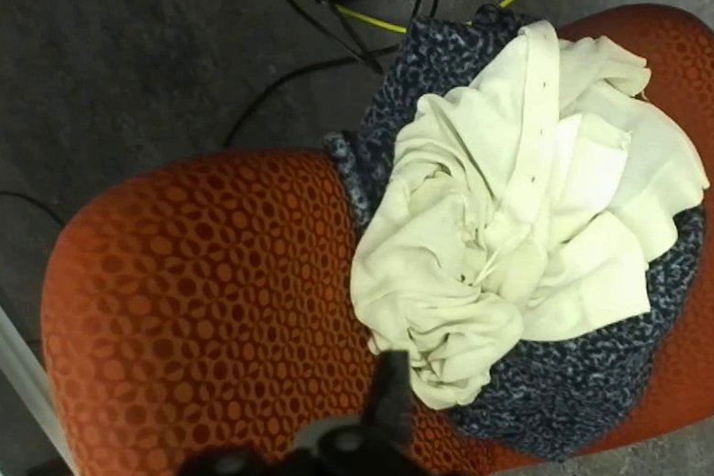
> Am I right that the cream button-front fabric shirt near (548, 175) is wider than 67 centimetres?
no
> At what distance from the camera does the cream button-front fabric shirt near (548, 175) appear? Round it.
62 centimetres
